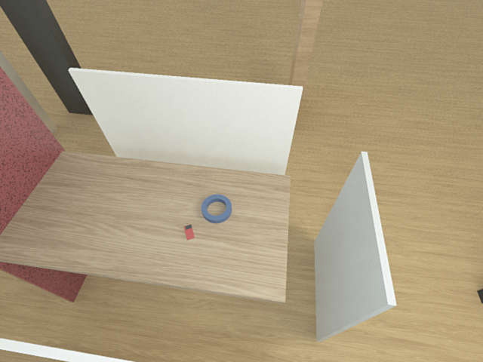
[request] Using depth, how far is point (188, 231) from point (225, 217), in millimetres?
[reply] around 142 mm
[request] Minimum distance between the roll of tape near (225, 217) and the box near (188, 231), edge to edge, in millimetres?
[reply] around 54 mm
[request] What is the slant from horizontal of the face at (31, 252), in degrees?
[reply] around 0°
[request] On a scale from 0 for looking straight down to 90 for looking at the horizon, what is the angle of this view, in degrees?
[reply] around 37°
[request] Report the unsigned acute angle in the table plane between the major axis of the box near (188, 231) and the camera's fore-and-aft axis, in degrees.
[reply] around 19°
